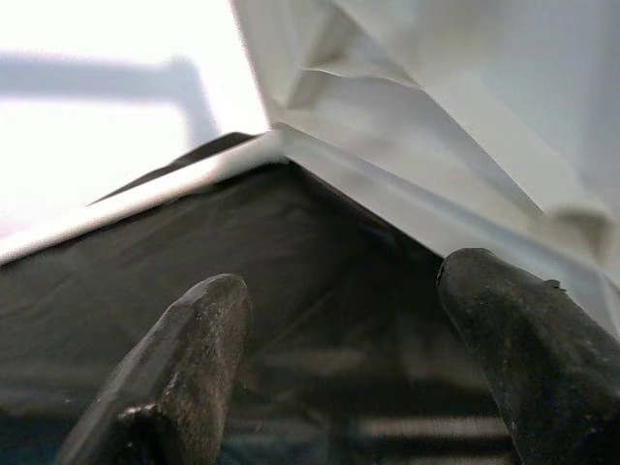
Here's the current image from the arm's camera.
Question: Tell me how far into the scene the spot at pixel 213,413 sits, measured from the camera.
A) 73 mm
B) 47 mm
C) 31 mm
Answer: A

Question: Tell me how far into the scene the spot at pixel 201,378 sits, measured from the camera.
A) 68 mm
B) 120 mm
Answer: A

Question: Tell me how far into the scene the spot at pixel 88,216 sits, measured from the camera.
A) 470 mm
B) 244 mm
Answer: A

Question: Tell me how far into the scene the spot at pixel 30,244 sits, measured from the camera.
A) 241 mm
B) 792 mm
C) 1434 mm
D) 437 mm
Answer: D

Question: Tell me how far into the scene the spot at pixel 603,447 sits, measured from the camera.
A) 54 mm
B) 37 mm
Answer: A

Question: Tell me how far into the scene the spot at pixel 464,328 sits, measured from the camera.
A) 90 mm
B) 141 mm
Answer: A

